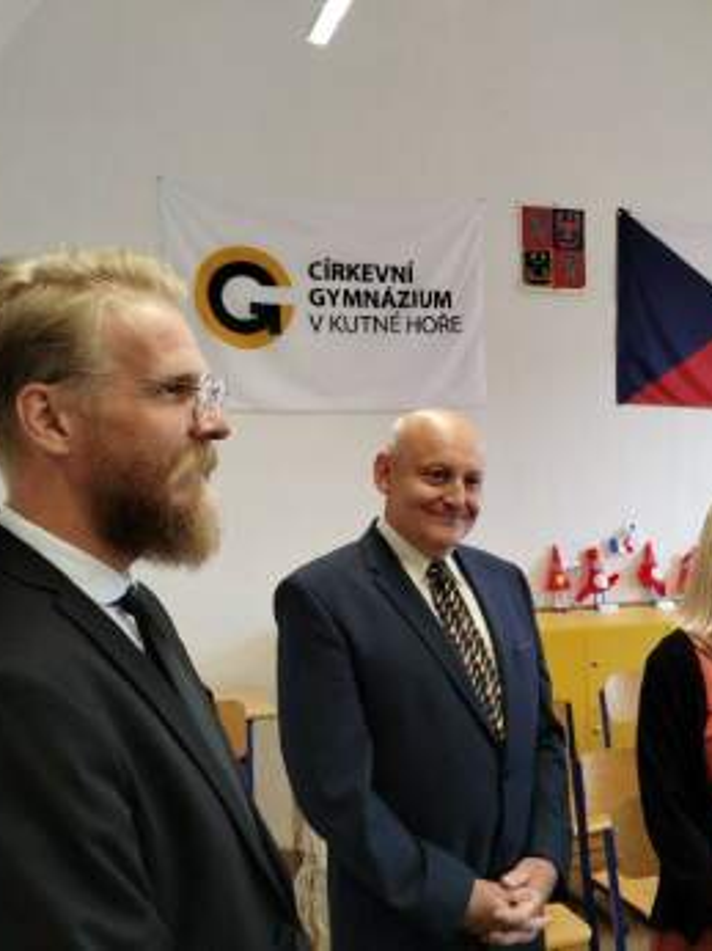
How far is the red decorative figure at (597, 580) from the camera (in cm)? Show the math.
Endpoints: (595, 545), (595, 608)
Real size ≈ 30.8 cm
Size in the image = 608 - 545 = 63 px
Focal length ≈ 1020 px
Depth = focal length × real size / size in the image = 1020 × 30.8 / 63 = 498.7 cm
